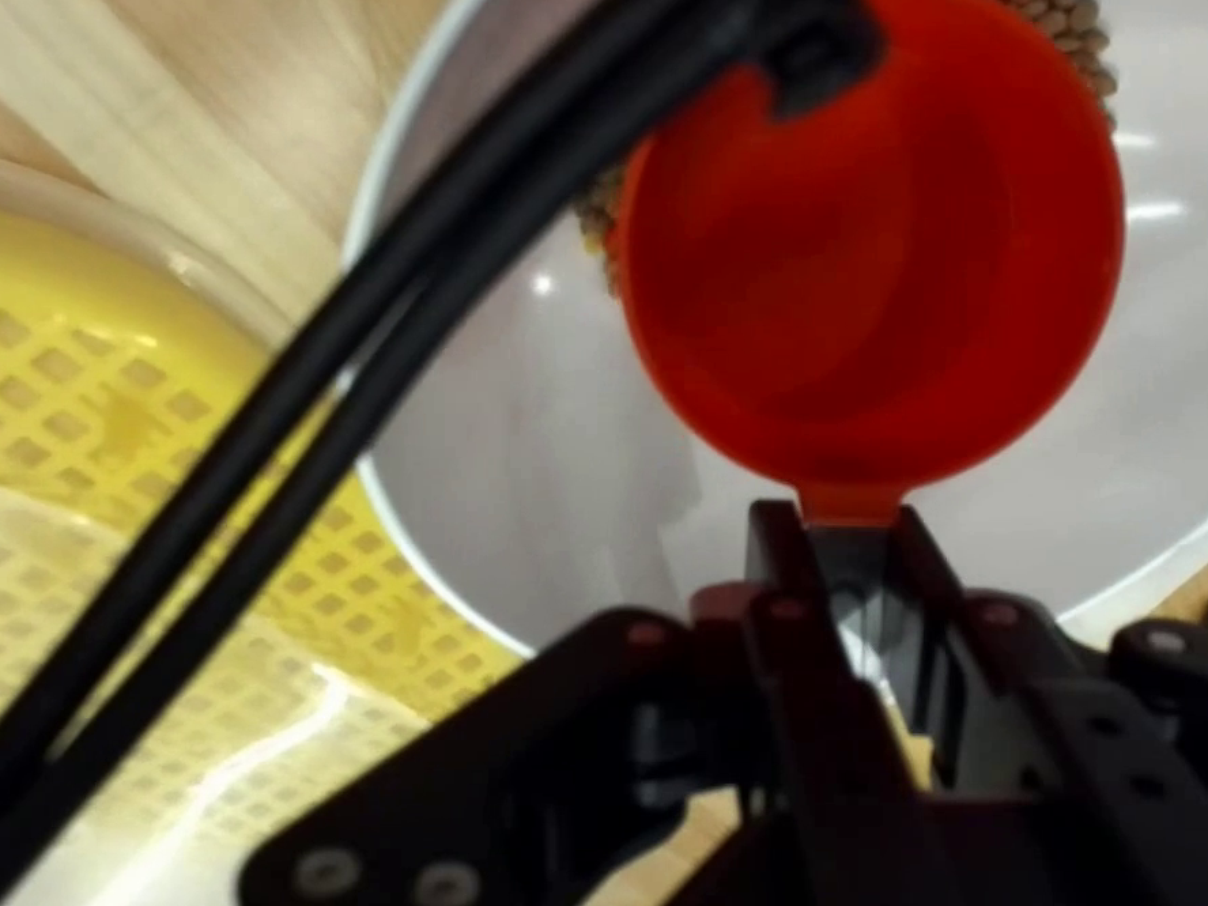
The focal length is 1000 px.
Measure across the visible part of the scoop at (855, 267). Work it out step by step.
Real span: about 8.0 cm
Endpoints: (662, 396), (1098, 106)
Span in pixels = sqrt((1098 - 662)^2 + (396 - 106)^2) = 524 px
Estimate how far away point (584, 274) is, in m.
0.197
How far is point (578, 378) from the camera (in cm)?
20.2
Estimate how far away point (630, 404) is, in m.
0.211
